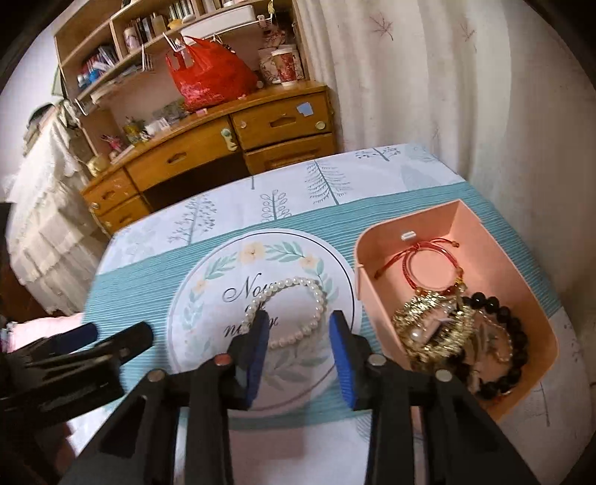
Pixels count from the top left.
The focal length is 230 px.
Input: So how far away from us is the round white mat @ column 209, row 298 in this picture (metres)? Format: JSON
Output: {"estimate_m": 0.228}
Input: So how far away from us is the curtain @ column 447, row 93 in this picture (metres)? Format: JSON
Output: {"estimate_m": 0.223}
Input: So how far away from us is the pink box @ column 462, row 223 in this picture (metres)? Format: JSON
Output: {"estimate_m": 0.185}
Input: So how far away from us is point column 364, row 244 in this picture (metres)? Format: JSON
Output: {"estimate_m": 0.180}
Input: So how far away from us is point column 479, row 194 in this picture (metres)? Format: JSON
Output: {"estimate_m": 0.247}
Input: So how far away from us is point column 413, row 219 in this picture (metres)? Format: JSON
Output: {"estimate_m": 0.184}
